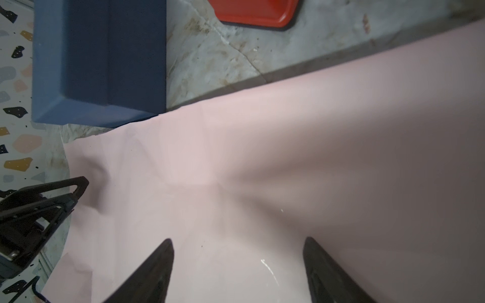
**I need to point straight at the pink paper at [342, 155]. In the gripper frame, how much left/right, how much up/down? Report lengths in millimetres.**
55 mm to the right, then 46 mm up

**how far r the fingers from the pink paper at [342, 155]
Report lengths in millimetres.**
73 mm

